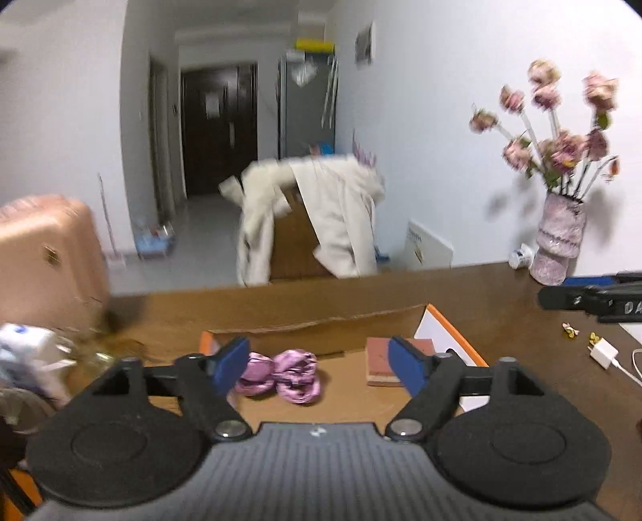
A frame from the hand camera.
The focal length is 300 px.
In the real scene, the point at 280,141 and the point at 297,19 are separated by 169 cm, point to point.
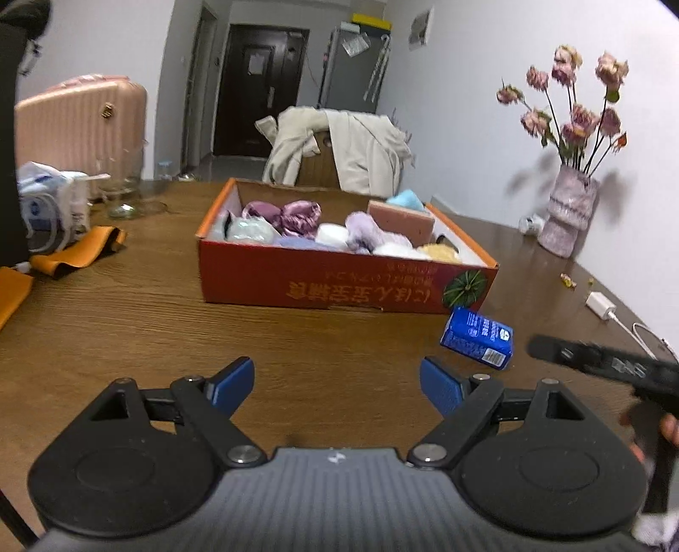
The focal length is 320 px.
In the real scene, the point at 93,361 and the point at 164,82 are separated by 286 cm, point to point.
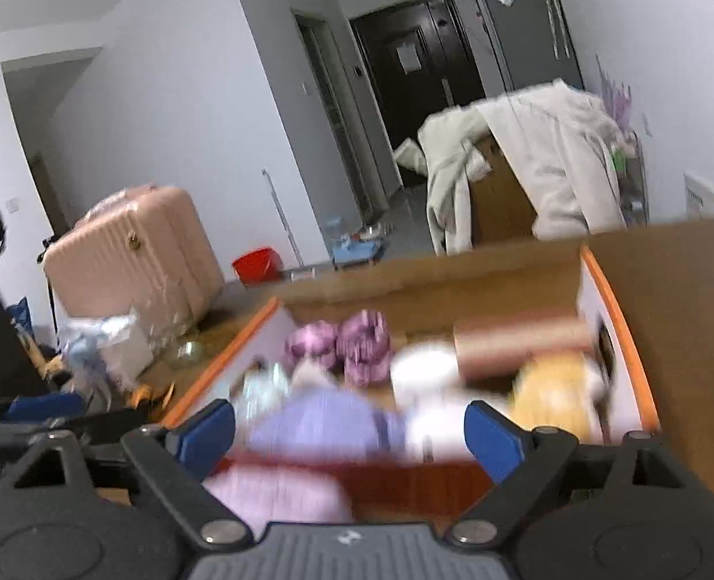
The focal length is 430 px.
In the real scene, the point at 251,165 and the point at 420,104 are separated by 235 cm, point to point.
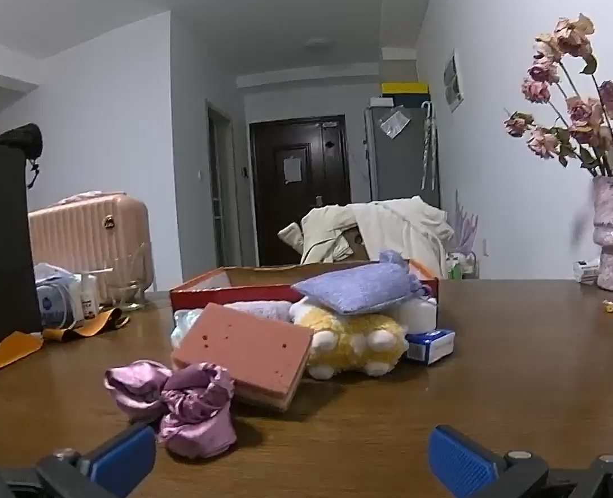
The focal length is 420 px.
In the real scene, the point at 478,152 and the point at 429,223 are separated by 97 cm, point to point.
